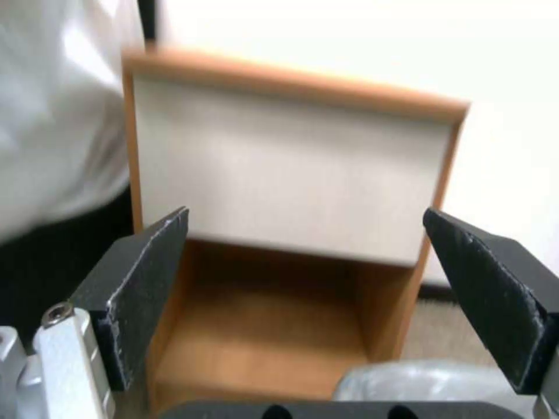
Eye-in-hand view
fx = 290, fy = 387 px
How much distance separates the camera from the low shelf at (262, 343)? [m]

about 0.523 m

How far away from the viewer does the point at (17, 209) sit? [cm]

about 24.2 cm

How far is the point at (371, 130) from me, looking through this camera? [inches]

about 12.3 in

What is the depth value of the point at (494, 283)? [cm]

about 8.5 cm

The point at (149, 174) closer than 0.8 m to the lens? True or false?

true

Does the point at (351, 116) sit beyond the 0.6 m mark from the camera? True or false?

false

